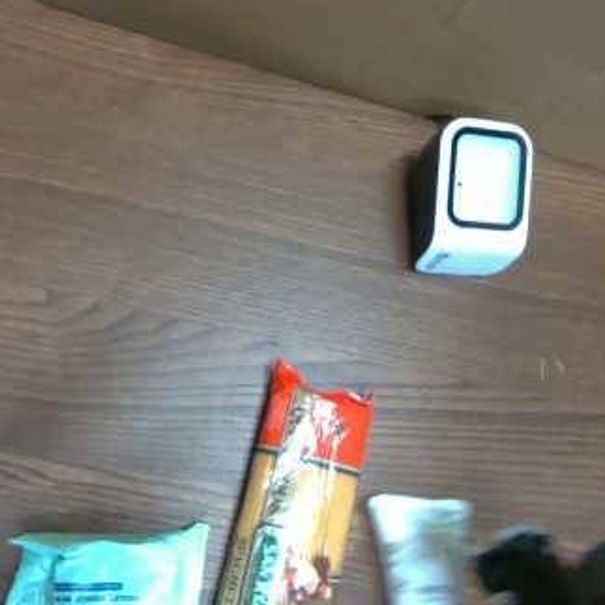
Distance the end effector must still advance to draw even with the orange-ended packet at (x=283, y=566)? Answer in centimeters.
22

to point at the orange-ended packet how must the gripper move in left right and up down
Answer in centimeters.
left 1, down 30

